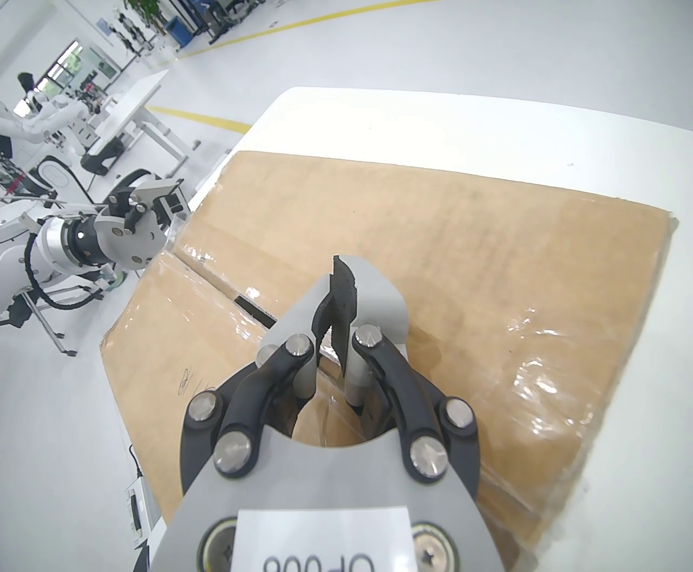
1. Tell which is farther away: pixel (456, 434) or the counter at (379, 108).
The counter at (379, 108)
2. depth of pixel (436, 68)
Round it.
134 centimeters
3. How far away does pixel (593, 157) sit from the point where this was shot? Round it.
25 centimeters
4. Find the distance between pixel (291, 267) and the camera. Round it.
16 centimeters
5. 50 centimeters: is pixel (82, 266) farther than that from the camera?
Nope
